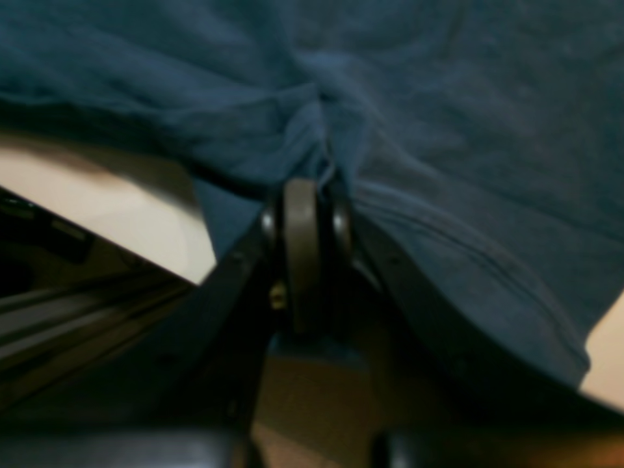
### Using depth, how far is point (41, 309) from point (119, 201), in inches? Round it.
6

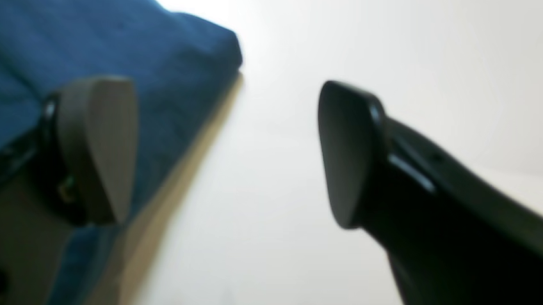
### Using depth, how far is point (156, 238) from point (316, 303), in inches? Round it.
4

